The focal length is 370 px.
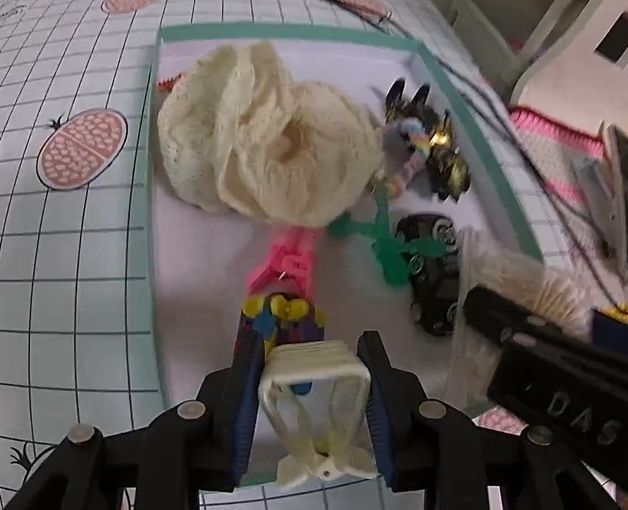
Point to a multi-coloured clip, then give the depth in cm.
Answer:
(283,313), 14.7 cm

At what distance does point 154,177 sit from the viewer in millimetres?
198

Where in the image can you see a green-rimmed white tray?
[142, 172]

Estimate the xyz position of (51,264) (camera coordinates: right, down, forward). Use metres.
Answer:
(-0.146, 0.006, 0.166)

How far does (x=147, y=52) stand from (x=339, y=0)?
0.747ft

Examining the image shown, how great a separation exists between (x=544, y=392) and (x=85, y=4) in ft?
1.53

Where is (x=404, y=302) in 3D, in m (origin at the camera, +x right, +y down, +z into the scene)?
(0.052, 0.027, 0.205)

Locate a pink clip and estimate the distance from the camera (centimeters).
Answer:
[289,256], 17.3 centimeters

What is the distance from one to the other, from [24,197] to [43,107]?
84mm

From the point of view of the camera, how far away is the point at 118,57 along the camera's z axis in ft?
0.78

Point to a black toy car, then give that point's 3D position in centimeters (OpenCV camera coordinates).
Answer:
(432, 274), at (6.4, 1.1, 19.0)

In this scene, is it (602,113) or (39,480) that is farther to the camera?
(602,113)

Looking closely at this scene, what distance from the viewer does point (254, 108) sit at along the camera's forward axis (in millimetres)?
153

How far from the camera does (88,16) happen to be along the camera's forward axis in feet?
0.84

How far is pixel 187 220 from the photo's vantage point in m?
0.20

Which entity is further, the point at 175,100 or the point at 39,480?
the point at 175,100

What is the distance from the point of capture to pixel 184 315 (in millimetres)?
174

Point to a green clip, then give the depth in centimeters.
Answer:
(381,238), 20.0 centimeters

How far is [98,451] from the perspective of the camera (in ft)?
0.20

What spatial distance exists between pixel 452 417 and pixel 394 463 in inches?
0.69

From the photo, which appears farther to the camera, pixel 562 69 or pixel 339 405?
pixel 562 69

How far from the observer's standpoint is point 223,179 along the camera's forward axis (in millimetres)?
148
